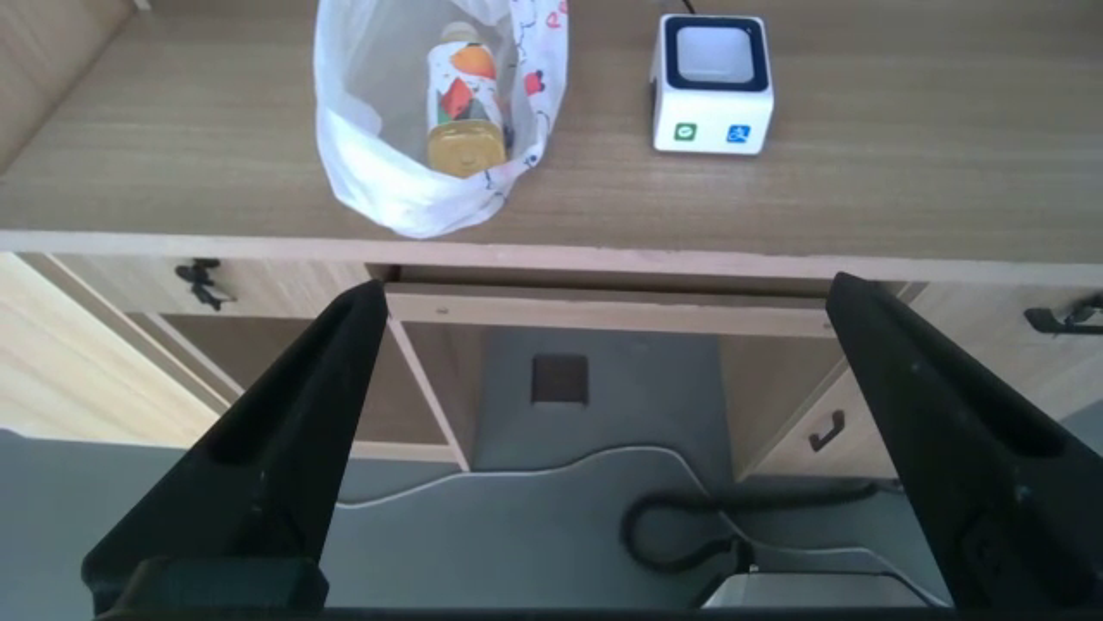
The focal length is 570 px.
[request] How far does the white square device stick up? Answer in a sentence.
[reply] It stands 6.7 centimetres high.
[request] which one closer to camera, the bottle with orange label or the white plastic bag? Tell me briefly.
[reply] The bottle with orange label, it seems.
